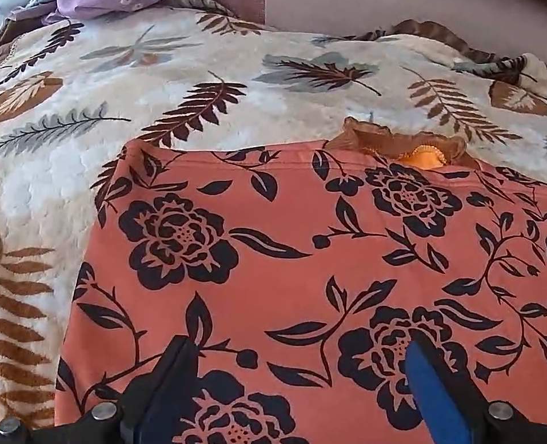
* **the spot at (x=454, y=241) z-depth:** 227 millimeters
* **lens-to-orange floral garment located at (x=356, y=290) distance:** 199 millimeters
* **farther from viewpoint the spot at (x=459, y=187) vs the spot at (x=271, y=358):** the spot at (x=459, y=187)
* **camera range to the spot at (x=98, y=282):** 185 millimeters
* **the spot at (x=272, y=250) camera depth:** 216 millimeters
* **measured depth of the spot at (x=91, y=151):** 304 millimeters
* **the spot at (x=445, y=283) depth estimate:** 203 millimeters
